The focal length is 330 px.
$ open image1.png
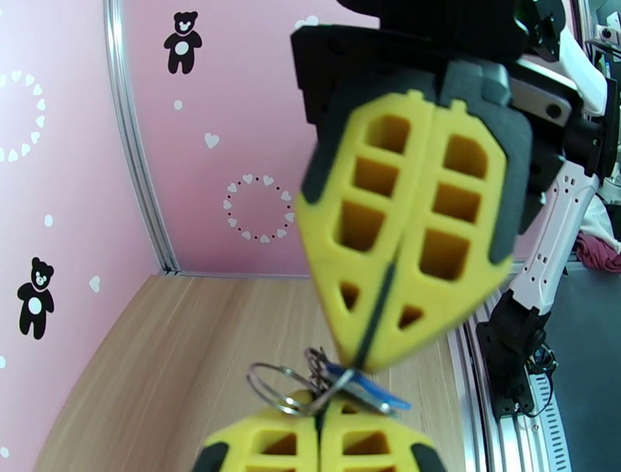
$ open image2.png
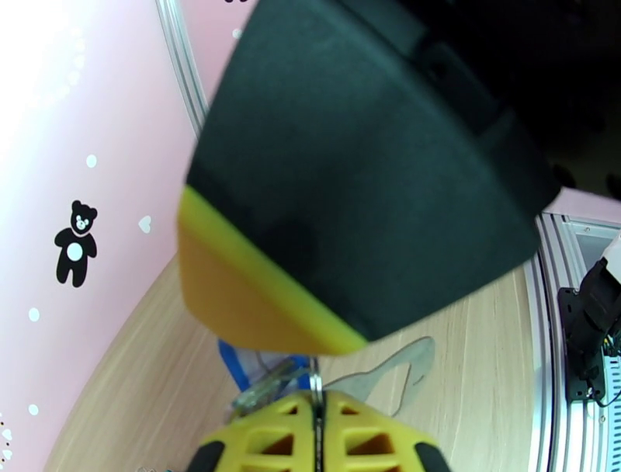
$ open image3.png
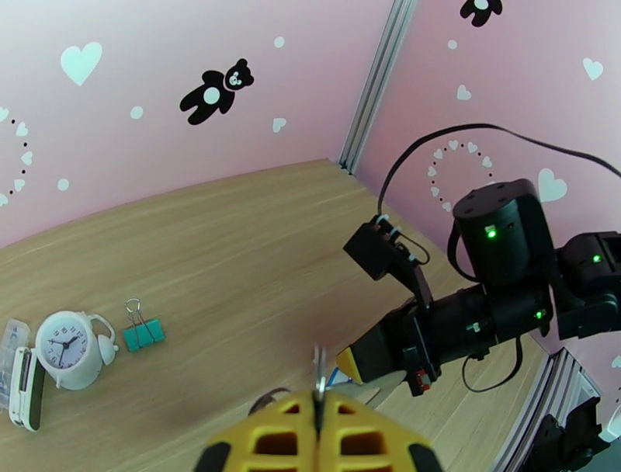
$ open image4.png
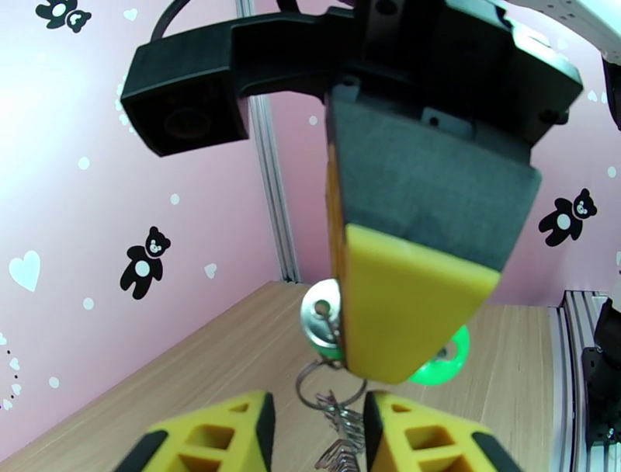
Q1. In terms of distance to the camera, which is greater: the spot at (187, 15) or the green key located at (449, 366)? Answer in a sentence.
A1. When the spot at (187, 15) and the green key located at (449, 366) are compared by camera distance, the farther is the spot at (187, 15).

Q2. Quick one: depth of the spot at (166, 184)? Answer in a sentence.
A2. The estimated depth of the spot at (166, 184) from the camera is 61.9 cm.

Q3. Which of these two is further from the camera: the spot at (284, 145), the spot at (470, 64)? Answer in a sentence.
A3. Comparing the spot at (284, 145) with the spot at (470, 64), the object at greater depth is the spot at (284, 145).

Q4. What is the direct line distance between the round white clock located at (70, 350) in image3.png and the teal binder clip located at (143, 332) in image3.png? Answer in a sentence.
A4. A string stretched from the round white clock located at (70, 350) in image3.png to the teal binder clip located at (143, 332) in image3.png would measure 10.2 cm.

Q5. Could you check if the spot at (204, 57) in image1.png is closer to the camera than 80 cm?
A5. yes

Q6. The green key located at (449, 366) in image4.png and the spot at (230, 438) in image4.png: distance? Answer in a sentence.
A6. In the real scene, the green key located at (449, 366) in image4.png and the spot at (230, 438) in image4.png are separated by 6.1 cm, point to point.

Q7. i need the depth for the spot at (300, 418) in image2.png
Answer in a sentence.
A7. The distance between the lens and the spot at (300, 418) in image2.png is 7.2 cm.

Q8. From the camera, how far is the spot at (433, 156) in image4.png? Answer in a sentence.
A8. The camera is separated from the spot at (433, 156) in image4.png by 6.6 cm.

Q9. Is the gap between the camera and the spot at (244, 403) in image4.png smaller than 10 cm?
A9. yes

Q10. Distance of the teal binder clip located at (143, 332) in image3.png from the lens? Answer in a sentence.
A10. The camera is separated from the teal binder clip located at (143, 332) in image3.png by 33.4 cm.

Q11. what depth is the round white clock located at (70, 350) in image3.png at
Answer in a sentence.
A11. From the lens, the round white clock located at (70, 350) in image3.png is about 26.5 cm away.

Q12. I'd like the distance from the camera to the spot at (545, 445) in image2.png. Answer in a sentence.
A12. The camera sees the spot at (545, 445) in image2.png at a depth of 25.4 cm.

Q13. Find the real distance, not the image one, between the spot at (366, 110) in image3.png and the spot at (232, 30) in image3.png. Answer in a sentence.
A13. The estimated distance from the spot at (232, 30) in image3.png to the spot at (366, 110) in image3.png is 41.9 cm.

